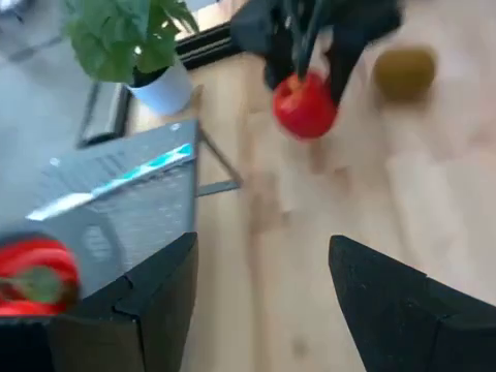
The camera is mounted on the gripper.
* **end effector tip to the kiwi distance:** 378 millimeters
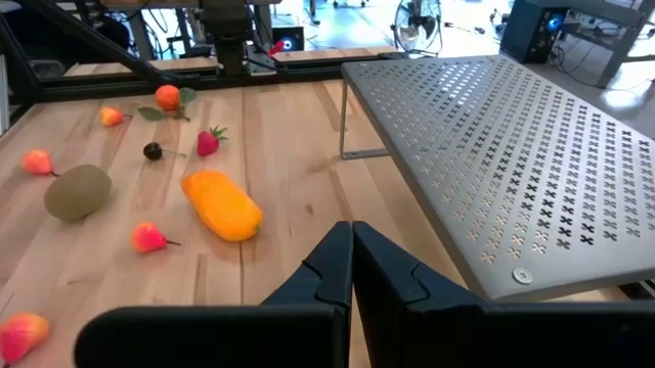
* **end effector tip to the red toy strawberry distance:** 411 millimeters
